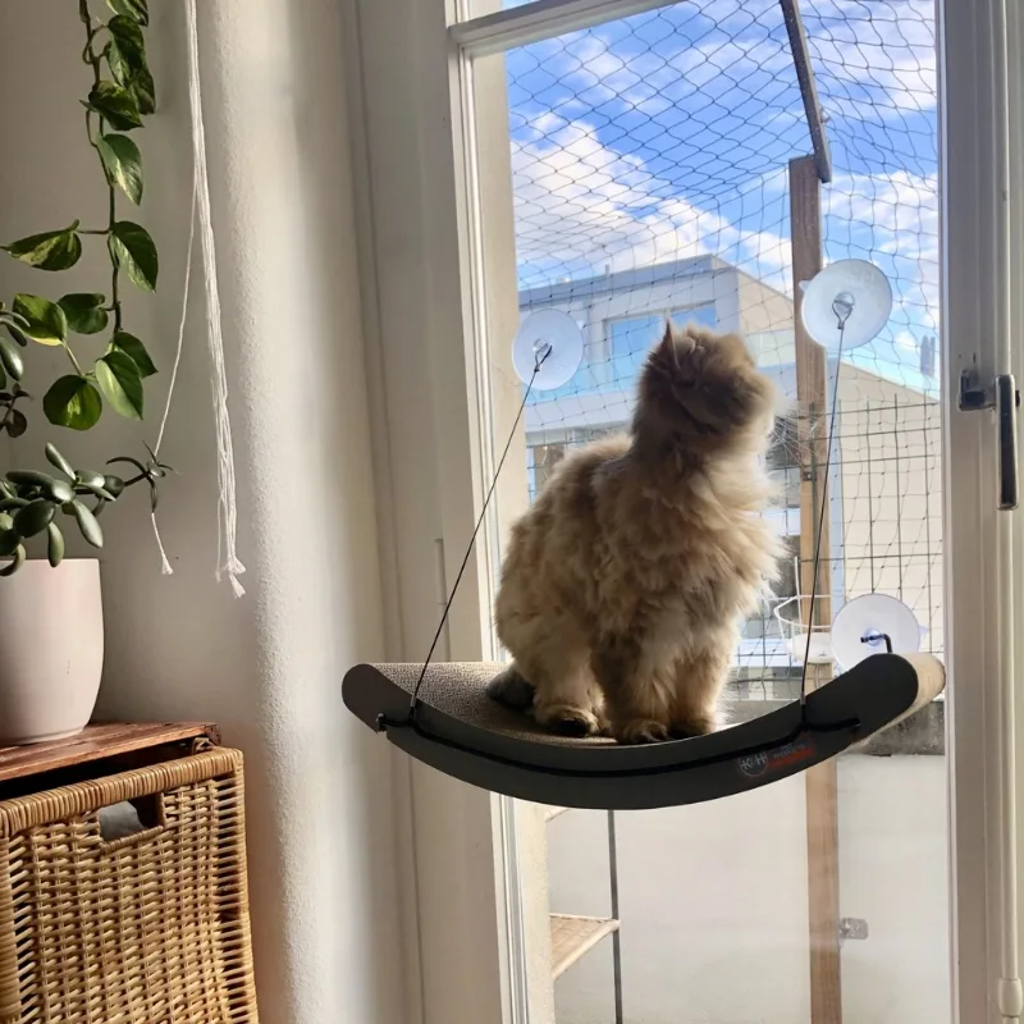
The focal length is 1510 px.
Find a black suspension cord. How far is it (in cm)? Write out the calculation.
Position in the image: (842, 315)
Edges: (804, 707), (842, 296)
Size in the image = √((842 − 804)² + (707 − 296)²) = 413 px
Physical size ≈ 38.9 cm
Depth = focal length × physical size / size in the image = 1510 × 38.9 / 413 = 142.2 cm
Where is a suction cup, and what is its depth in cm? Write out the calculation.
Position in the image: (846, 305)
Edges: (813, 338), (880, 270)
Size in the image = √((880 − 813)² + (338 − 270)²) = 95 px
Physical size ≈ 9.0 cm
Depth = focal length × physical size / size in the image = 1510 × 9.0 / 95 = 143.1 cm
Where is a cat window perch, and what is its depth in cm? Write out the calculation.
Position in the image: (670, 767)
Edges: (470, 782), (890, 306)
Size in the image = √((890 − 470)² + (782 − 306)²) = 635 px
Physical size ≈ 54.3 cm
Depth = focal length × physical size / size in the image = 1510 × 54.3 / 635 = 129.1 cm
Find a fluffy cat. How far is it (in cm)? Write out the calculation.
Position in the image: (647, 554)
Edges: (574, 731), (735, 336)
Size in the image = √((735 − 574)² + (731 − 336)²) = 427 px
Physical size ≈ 37.8 cm
Depth = focal length × physical size / size in the image = 1510 × 37.8 / 427 = 133.7 cm
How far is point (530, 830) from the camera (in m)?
1.70
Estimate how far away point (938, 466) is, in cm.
150.8
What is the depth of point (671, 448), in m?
1.33
